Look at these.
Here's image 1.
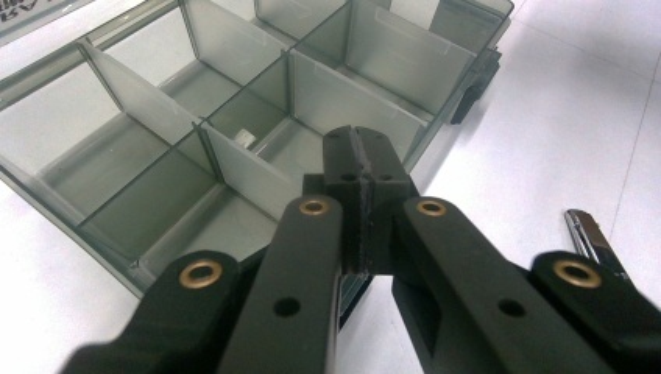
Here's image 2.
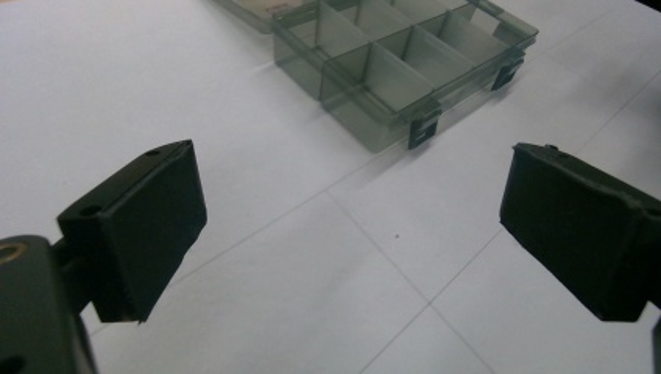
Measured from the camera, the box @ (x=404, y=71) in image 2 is two hundred forty-five millimetres away.
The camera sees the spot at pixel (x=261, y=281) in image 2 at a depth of one hundred eighty-four millimetres.
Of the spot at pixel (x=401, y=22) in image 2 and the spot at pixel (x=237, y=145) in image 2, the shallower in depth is the spot at pixel (x=237, y=145) in image 2.
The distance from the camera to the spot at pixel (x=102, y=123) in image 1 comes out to one hundred sixty-two millimetres.
